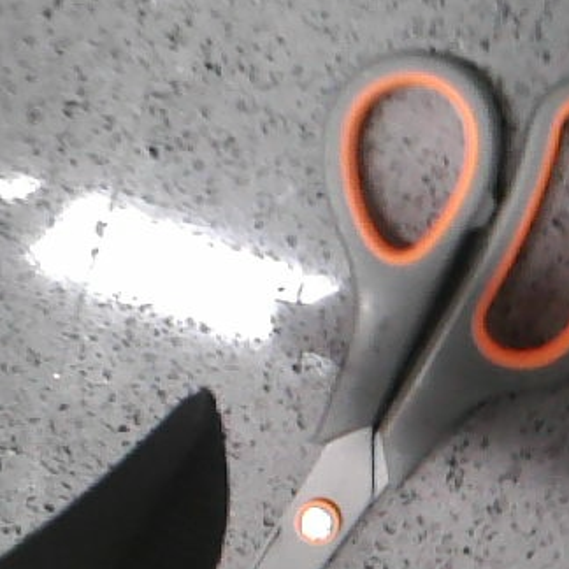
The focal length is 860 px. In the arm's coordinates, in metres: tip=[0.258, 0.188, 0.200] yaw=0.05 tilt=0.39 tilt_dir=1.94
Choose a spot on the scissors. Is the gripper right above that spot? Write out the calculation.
Scissors: pixel (425, 362)
Spot straight below the gripper: (459, 356)
Offset right in the picture ~ -0.008 m
Offset up in the picture ~ -0.002 m
Picture right, in the arm's axes = (cos(yaw), sin(yaw)) = (cos(0.05), sin(0.05)) = (0.999, 0.050)
Picture up, in the arm's axes = (-sin(yaw), cos(yaw)) = (-0.050, 0.999)
Move = offset right * picture right + offset up * picture up = -0.008 * (0.999, 0.050) + (-0.002) * (-0.050, 0.999) = (-0.008, -0.002) m
Target = tip + move = (0.258, 0.188) + (-0.008, -0.002) = (0.250, 0.186) m
Distance to move = sqrt((-0.008)**2 + (-0.002)**2) = 0.008 m
Lined up (within 0.02 m)? 0.008 < 0.02, so yes
